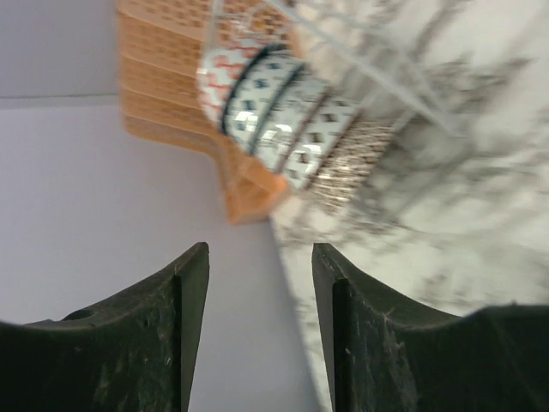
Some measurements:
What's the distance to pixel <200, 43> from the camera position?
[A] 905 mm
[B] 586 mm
[B]
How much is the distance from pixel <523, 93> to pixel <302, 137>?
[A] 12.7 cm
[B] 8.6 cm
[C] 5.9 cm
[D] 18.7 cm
[D]
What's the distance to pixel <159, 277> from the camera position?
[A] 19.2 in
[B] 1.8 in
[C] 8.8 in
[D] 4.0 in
[D]
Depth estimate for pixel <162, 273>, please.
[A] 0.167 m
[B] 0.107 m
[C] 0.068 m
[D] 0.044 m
[B]
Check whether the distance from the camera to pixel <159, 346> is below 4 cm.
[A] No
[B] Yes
[A]
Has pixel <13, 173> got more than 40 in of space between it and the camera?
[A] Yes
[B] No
[B]
